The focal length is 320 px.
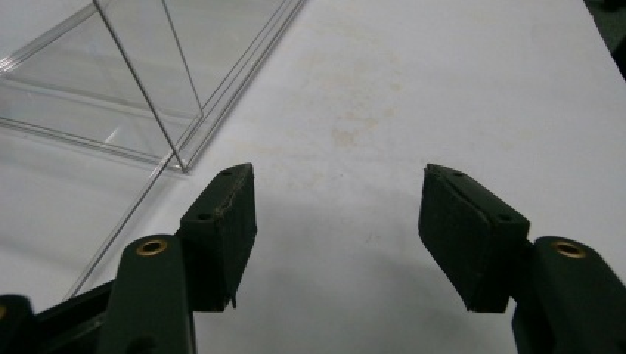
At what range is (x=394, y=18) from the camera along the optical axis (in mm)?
254

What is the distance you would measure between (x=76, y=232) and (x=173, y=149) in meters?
0.06

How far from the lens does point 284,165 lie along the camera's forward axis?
0.546ft

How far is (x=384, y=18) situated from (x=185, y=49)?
0.15 m

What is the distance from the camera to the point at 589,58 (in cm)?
22.2

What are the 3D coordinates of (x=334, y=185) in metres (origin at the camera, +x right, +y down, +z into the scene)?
(0.011, 0.004, 0.160)

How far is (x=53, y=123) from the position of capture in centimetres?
18.7

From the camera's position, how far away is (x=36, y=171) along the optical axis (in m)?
0.16

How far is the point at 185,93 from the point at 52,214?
0.10 metres

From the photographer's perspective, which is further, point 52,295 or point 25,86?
point 25,86

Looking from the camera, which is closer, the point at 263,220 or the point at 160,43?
the point at 263,220

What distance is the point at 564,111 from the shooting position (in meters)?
0.19

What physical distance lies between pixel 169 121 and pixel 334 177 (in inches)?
4.05

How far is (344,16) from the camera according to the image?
0.26m

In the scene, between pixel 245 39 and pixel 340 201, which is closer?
pixel 340 201

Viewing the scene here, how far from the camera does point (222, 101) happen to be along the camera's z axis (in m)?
0.20

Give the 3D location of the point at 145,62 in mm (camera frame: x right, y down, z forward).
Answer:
(-116, -79, 221)

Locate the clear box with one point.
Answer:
(139, 81)
